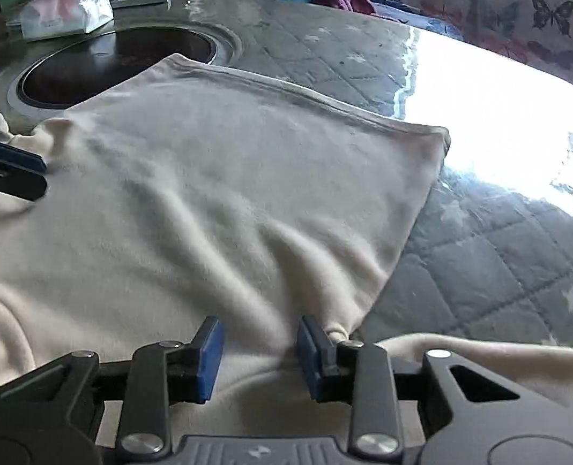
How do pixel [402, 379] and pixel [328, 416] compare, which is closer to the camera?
pixel [402, 379]
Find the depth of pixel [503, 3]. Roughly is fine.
roughly 138 centimetres
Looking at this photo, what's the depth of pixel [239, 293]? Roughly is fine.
roughly 19 centimetres
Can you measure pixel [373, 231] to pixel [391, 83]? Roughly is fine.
roughly 23 centimetres
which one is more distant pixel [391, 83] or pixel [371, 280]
pixel [391, 83]
